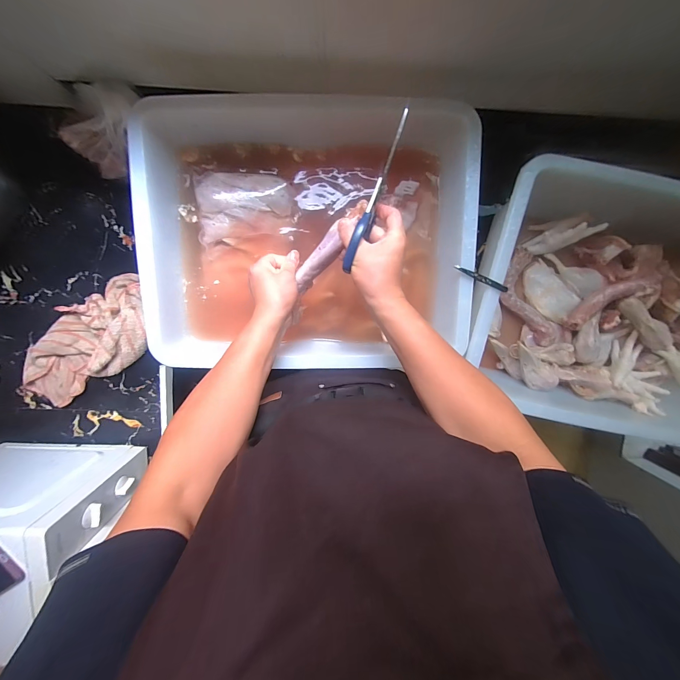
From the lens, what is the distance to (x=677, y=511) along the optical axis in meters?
0.958

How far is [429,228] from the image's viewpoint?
1.658ft

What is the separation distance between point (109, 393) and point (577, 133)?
51.03 inches

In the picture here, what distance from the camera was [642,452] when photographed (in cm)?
114.9

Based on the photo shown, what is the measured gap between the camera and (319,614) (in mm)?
159

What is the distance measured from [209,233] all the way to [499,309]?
0.528 m

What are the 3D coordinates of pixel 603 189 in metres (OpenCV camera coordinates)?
(0.408, -0.233, 0.458)

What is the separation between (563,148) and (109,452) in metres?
1.358

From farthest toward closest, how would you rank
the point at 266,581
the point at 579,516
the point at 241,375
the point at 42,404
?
the point at 42,404, the point at 241,375, the point at 579,516, the point at 266,581

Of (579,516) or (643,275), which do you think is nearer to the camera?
(579,516)

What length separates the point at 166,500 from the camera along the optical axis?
0.921ft

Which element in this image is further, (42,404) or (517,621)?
(42,404)

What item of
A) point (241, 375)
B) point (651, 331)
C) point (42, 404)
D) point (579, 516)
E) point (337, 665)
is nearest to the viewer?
point (337, 665)

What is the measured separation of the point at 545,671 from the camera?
0.423 ft

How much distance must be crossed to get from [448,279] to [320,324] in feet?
0.766

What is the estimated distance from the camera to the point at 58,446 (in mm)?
594

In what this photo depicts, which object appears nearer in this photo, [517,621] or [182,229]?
[517,621]

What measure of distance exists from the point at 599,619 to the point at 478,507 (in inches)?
2.93

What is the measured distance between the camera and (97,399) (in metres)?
0.609

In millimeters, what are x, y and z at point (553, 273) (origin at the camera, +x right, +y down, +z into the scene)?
(403, -125, 560)

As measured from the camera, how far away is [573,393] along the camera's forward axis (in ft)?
1.833

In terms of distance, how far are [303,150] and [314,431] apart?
0.440 metres

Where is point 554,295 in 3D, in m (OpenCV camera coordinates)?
(0.398, -0.084, 0.551)
